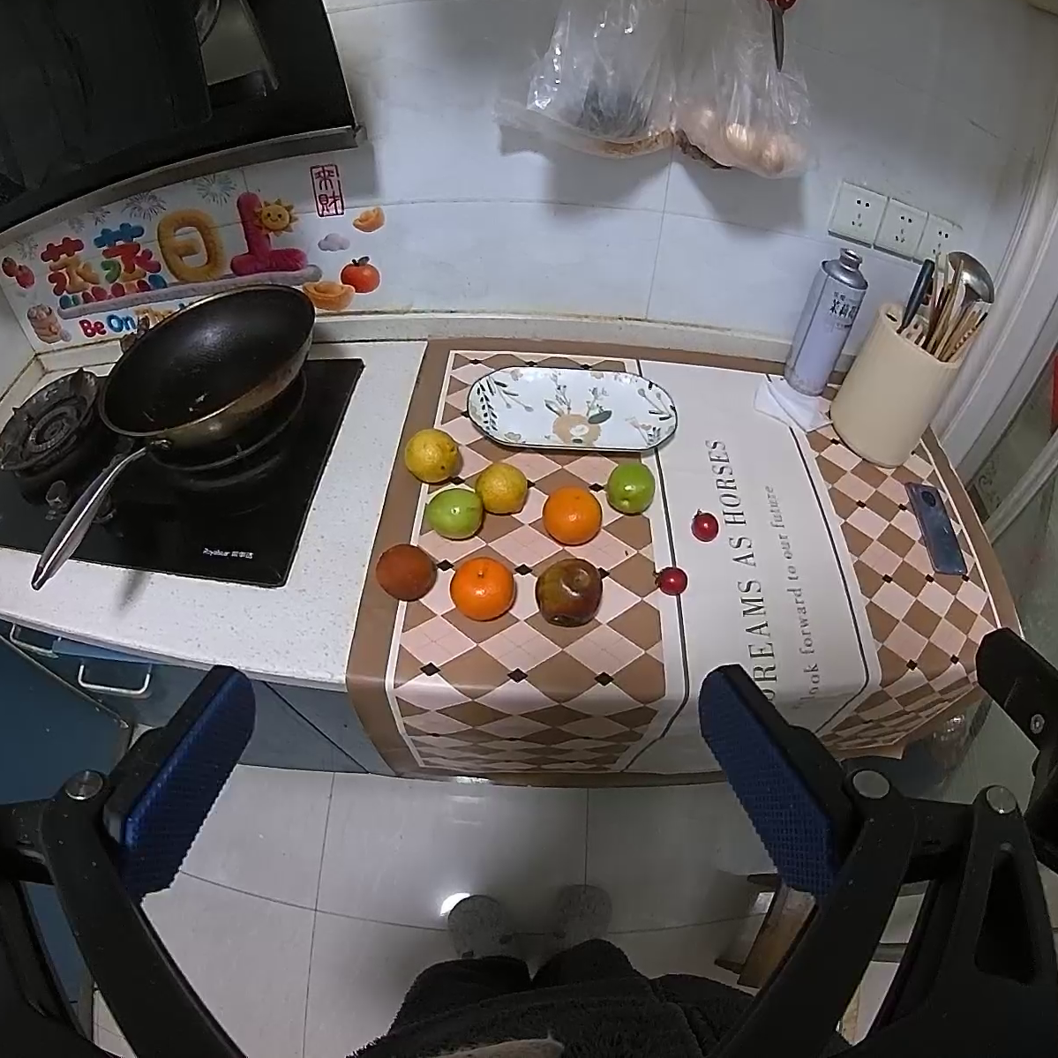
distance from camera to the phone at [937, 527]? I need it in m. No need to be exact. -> Maybe 0.56m.
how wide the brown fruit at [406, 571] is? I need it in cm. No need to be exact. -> Roughly 6cm.
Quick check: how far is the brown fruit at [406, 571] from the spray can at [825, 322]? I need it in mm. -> My estimate is 690mm.
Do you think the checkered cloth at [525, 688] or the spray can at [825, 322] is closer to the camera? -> the checkered cloth
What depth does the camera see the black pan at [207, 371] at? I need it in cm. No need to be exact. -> The black pan at [207, 371] sits about 71cm away.
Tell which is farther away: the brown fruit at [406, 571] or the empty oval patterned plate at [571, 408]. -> Probably the empty oval patterned plate.
